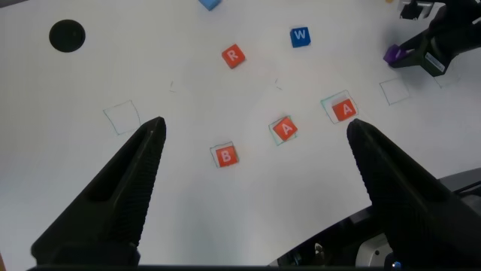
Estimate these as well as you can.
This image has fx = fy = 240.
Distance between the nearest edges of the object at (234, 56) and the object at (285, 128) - 12.2 cm
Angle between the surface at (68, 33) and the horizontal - 1°
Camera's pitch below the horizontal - 82°
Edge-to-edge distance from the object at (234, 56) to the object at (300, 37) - 9.3 cm
